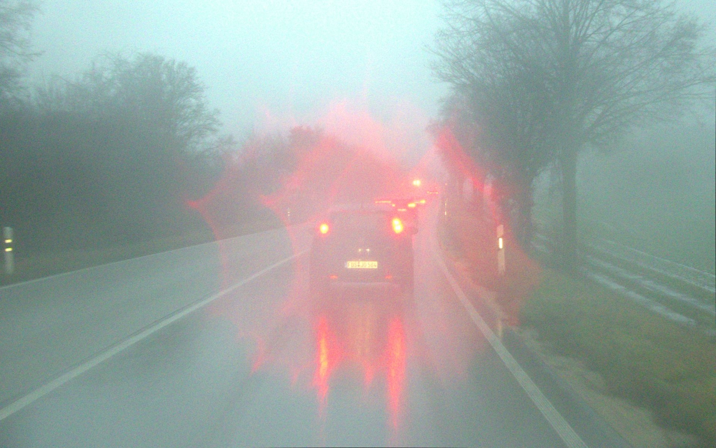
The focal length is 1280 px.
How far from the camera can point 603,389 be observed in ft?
34.7

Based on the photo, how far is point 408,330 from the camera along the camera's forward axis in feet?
62.6

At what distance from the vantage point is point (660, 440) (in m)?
8.45

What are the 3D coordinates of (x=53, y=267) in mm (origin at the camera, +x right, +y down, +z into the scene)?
(-5746, 912, 24257)

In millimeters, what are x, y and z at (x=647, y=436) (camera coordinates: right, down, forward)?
(1986, 1462, 8681)

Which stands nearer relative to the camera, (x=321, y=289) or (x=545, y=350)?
(x=545, y=350)

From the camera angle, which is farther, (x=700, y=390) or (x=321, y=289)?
(x=321, y=289)

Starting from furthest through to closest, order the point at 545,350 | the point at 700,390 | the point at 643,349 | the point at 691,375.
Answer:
the point at 545,350 → the point at 643,349 → the point at 691,375 → the point at 700,390

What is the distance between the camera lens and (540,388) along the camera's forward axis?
10116mm

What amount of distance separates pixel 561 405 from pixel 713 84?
33387 millimetres

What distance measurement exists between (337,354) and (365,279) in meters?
1.19

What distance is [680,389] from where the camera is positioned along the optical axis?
32.6ft

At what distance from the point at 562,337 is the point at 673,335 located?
129cm

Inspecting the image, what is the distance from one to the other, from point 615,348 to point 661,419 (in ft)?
12.1

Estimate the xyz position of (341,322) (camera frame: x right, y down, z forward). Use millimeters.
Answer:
(-220, 1524, 19053)

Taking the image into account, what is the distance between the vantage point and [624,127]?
3924cm

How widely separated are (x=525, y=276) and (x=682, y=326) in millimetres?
7002

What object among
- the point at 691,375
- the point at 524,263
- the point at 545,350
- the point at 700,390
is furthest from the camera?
the point at 524,263

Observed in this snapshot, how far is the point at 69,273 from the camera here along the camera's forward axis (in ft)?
80.9

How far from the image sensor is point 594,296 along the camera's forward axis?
17.9 metres

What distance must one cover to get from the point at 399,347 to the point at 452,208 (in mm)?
55147

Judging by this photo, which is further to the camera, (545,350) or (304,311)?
(304,311)

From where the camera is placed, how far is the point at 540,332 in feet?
48.0
